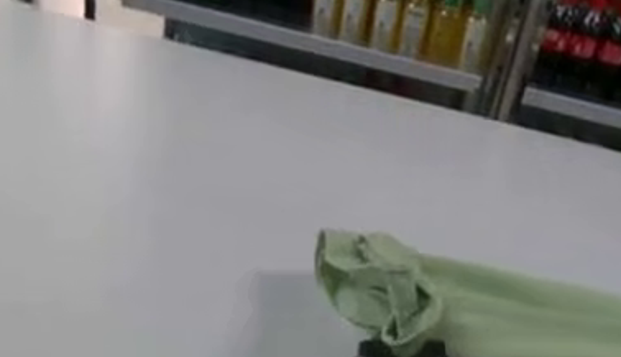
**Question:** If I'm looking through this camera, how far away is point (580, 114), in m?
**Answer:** From the viewpoint of this photo, point (580, 114) is 1.27 m away.

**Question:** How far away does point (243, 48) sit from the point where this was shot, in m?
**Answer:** The distance from the camera to point (243, 48) is 1.60 m.

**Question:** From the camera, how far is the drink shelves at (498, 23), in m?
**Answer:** The range from the camera to the drink shelves at (498, 23) is 1.24 m.

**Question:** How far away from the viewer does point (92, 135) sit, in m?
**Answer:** Looking through the camera, point (92, 135) is about 0.39 m away.

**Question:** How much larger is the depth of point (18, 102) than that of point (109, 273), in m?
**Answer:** The extra depth of point (18, 102) over point (109, 273) is 0.16 m.

